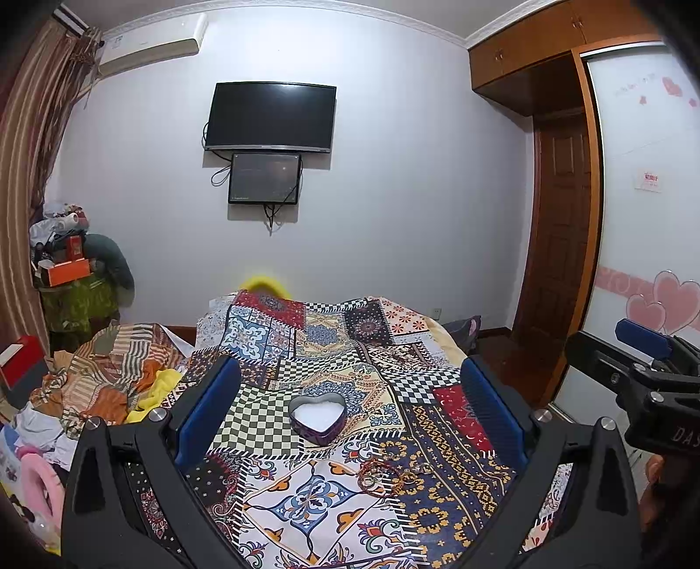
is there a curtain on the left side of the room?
yes, a striped brownish curtain hangs on the left.
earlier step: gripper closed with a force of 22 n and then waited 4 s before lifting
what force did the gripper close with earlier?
it closed with a force of 22 n.
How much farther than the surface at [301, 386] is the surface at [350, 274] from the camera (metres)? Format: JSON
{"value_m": 1.13}
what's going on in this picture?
a gripper is held over a bed covered with a colorful patchwork-style cloth, with a small open heart-shaped box on it, in a bedroom with screens on the wall.
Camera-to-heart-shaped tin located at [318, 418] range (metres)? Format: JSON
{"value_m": 0.40}
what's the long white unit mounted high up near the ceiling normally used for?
cooling or heating the room
